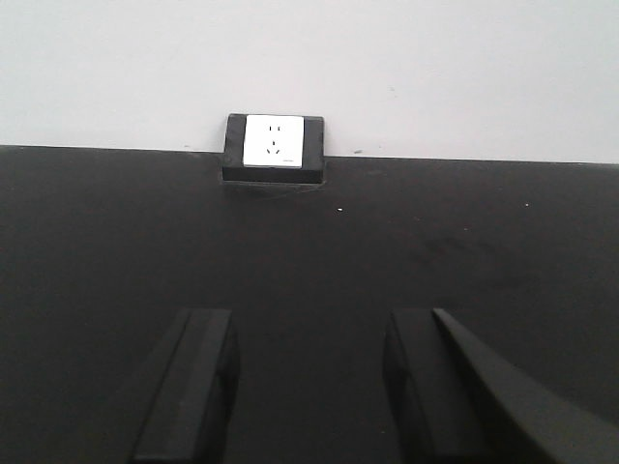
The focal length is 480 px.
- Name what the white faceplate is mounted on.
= A black box
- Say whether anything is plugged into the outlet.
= Nothing is plugged in; the outlet is empty.
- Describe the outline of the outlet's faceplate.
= Roughly square
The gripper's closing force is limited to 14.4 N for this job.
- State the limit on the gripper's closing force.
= The closing force is limited to 14.4 N.
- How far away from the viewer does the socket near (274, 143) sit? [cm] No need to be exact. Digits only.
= 70
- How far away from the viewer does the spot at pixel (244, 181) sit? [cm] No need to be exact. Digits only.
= 69
